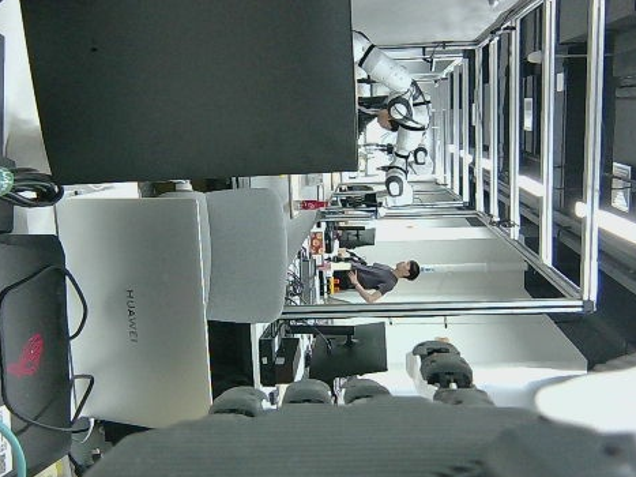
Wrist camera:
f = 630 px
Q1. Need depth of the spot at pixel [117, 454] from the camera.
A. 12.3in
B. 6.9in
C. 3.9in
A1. C.

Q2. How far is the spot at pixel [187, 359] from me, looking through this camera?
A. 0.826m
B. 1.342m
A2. A.

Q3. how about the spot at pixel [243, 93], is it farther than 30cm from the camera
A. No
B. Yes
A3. B.

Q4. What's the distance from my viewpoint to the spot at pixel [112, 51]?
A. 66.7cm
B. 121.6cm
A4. A.

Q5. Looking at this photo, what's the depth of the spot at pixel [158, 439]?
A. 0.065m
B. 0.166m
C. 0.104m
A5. C.

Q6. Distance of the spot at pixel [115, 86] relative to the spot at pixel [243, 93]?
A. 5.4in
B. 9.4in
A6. A.

